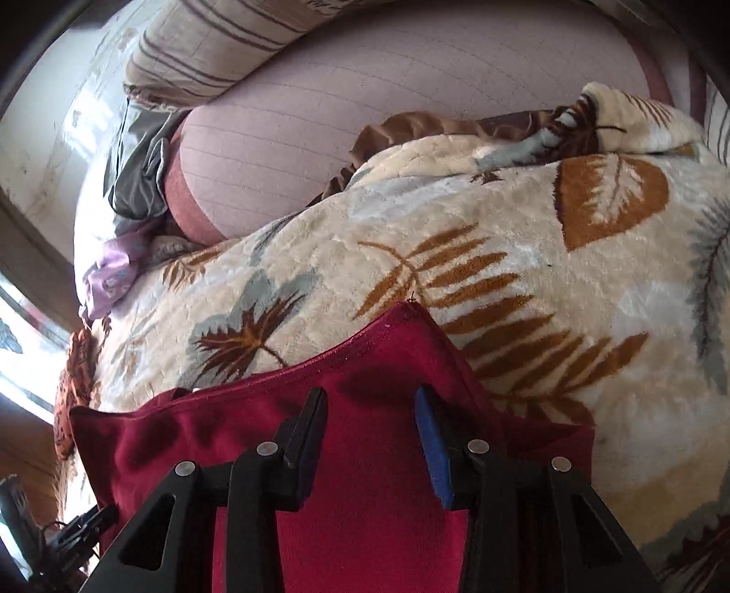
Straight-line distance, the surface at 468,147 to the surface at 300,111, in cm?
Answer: 17.4cm.
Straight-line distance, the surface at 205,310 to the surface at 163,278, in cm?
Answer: 16.6cm.
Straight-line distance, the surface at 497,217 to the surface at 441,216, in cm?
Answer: 4.0cm.
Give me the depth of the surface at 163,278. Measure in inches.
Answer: 13.3in.
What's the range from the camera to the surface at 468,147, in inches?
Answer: 7.9in.
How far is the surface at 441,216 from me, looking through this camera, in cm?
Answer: 18.4cm.
